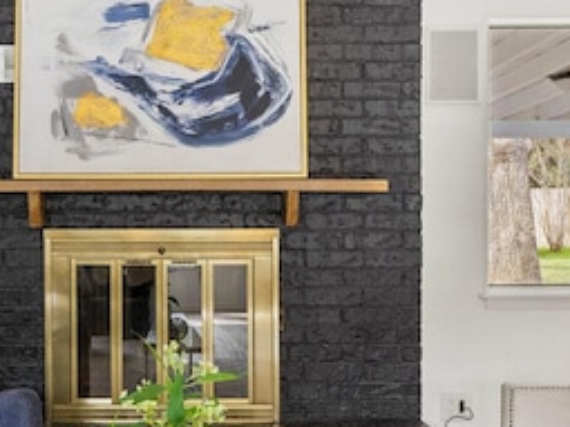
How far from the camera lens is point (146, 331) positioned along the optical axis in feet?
11.7

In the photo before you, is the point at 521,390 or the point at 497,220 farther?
the point at 497,220

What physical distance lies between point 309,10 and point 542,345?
175 cm

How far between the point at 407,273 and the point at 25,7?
195 centimetres

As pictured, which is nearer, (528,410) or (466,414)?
(528,410)

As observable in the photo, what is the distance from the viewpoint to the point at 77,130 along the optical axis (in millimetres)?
3485

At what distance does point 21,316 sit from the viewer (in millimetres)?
3476

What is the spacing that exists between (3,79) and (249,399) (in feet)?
5.50

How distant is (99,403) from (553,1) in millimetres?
2588

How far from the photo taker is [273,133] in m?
3.62

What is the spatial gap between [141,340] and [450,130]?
1.60 m

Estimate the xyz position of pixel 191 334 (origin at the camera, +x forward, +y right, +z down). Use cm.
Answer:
(358, -39, 50)

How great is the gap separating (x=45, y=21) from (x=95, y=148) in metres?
0.57

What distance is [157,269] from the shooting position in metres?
3.55

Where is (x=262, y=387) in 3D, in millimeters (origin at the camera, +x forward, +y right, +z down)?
(3617, -99, 724)

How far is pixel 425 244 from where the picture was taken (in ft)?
12.6

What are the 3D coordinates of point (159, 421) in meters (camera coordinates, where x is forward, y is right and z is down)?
(1.91, -0.28, 0.46)

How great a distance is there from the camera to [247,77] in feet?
11.8

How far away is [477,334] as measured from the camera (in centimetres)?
387

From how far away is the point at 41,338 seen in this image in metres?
3.49

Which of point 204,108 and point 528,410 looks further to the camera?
point 204,108
